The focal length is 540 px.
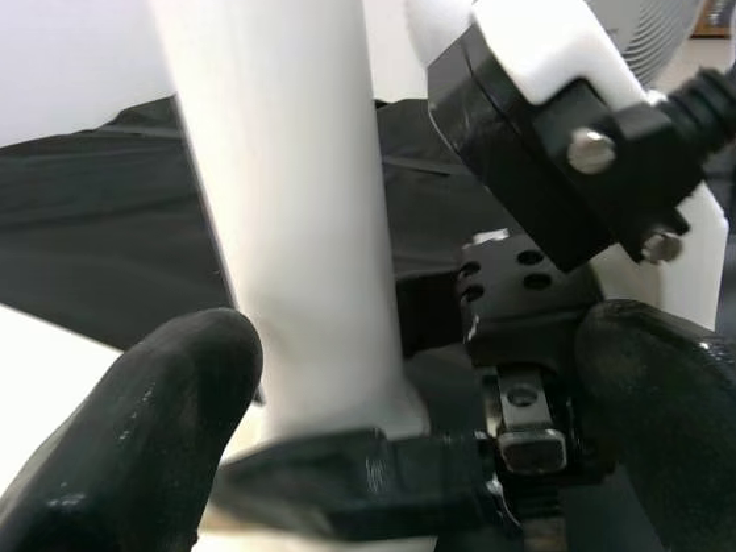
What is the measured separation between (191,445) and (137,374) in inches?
0.47

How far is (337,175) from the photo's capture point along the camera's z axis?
0.360 ft

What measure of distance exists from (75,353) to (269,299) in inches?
7.08

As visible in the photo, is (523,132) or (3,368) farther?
(3,368)

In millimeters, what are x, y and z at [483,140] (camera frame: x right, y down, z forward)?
(19, -23, 90)

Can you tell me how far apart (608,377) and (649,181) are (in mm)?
33

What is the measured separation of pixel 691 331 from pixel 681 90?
38 millimetres

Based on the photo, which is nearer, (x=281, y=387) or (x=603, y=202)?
(x=603, y=202)

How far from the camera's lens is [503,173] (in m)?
0.092

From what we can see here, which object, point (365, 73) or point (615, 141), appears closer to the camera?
point (615, 141)

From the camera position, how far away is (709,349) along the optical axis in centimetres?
6.9

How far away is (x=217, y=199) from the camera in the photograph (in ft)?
0.368

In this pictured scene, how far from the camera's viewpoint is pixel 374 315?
0.125 metres

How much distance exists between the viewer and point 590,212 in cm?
9.1

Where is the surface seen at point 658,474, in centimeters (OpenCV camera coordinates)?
(4.1, 2.8, 7.5)

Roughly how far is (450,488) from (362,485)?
1.8 cm

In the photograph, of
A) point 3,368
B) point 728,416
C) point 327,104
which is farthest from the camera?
point 3,368

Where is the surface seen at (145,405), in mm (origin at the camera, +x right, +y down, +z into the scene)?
(-27, 15, 64)

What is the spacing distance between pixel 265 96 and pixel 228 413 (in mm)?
57

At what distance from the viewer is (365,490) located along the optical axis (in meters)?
0.111

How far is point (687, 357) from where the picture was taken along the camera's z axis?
0.230 ft

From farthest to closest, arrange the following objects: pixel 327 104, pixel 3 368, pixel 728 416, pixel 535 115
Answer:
pixel 3 368, pixel 327 104, pixel 535 115, pixel 728 416

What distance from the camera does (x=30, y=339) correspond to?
0.866 feet
